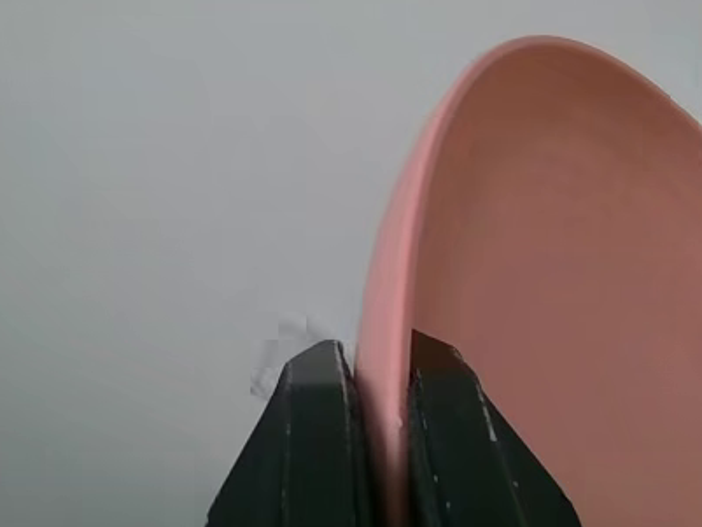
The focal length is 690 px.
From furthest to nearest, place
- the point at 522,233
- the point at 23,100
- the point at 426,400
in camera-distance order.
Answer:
the point at 23,100
the point at 522,233
the point at 426,400

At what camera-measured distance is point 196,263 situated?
0.773 metres

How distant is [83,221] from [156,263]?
9.7 centimetres

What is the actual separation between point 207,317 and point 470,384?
29.62 inches

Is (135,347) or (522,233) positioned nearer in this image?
(522,233)

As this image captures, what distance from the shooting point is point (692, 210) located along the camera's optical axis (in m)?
0.203

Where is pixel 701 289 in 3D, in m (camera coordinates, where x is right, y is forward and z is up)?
(0.100, 0.204, -0.008)

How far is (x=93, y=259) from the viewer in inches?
31.14

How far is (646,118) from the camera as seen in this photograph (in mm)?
184

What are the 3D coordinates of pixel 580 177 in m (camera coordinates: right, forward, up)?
(0.055, 0.172, 0.020)

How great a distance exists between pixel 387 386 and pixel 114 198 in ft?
2.421

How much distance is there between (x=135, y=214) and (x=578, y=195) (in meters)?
0.661

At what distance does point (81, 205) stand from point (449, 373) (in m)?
0.761

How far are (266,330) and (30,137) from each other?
0.342 metres

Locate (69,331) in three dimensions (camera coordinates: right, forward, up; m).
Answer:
(-0.360, 0.852, -0.087)

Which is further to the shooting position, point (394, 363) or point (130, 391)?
point (130, 391)

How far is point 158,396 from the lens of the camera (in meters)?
0.889

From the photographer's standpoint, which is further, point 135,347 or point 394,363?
point 135,347

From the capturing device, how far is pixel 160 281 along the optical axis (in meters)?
0.789

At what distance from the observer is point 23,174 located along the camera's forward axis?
2.500 feet

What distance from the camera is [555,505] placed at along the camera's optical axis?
65 mm

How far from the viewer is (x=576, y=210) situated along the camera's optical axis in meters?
0.172

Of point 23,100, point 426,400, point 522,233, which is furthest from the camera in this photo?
point 23,100
